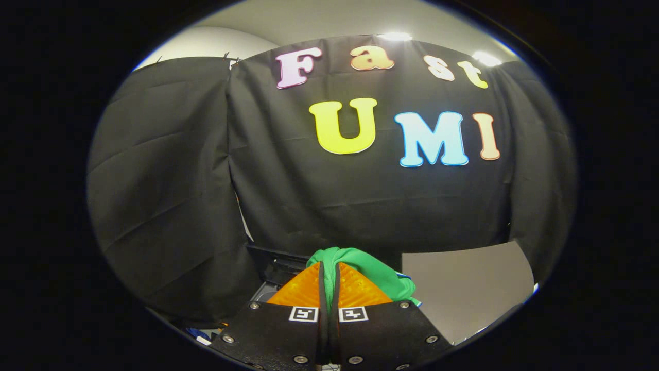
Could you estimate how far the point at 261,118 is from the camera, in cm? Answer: Approximately 72.9 centimeters.
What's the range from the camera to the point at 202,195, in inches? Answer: Approximately 25.1 inches.
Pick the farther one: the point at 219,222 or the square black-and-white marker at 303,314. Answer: The point at 219,222.
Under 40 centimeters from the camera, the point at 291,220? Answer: No.
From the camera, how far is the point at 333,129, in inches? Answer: Approximately 29.8 inches.
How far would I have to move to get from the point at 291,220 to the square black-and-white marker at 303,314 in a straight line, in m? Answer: Approximately 0.848 meters.
